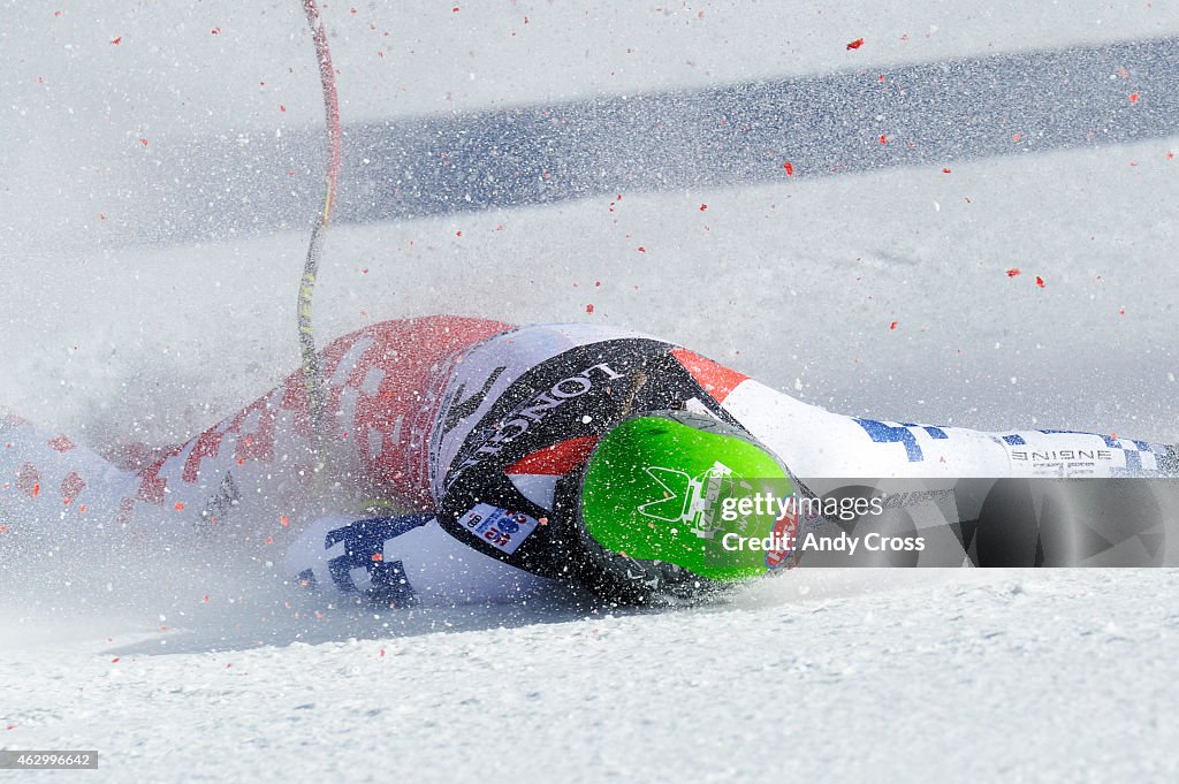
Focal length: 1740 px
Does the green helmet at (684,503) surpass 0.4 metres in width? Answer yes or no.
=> no
